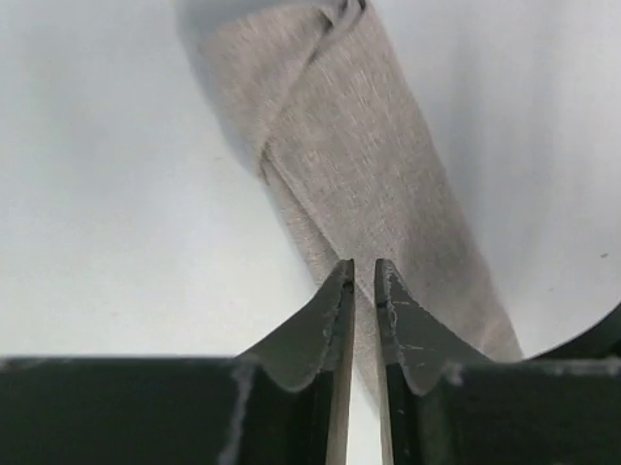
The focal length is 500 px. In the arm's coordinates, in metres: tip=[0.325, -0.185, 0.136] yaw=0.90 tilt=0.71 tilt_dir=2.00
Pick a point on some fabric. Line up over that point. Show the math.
Fabric: at (319, 102)
Where the gripper would land: (294, 200)
Offset right in the image: about 0.015 m
Offset up in the image: about 0.049 m
Image right, in the arm's axes = (cos(yaw), sin(yaw)) = (cos(0.90), sin(0.90)) = (0.622, 0.783)
Image up, in the arm's axes = (-sin(yaw), cos(yaw)) = (-0.783, 0.622)
Move = offset right * image right + offset up * image up = 0.015 * (0.622, 0.783) + 0.049 * (-0.783, 0.622) = (-0.029, 0.042) m
Target = tip + move = (0.325, -0.185) + (-0.029, 0.042) = (0.296, -0.143) m
Length of the move = sqrt((-0.029)^2 + 0.042^2) = 0.051 m
Lined up before the move (within 0.02 m)? 0.051 >= 0.02, so no
